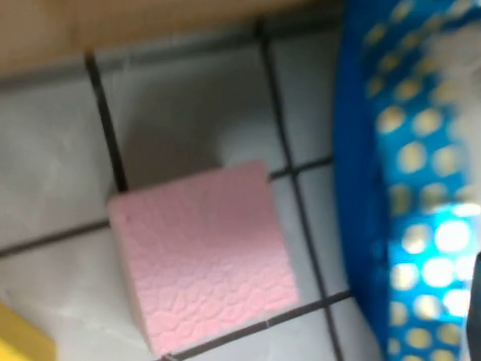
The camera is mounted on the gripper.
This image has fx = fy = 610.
Does the pink cube measure less than 1.6 cm from side to side? Write 1 for yes and 0 for no.
=> 0
distance from camera to the pink cube? Tell me briefly.
=> 14.0 cm.
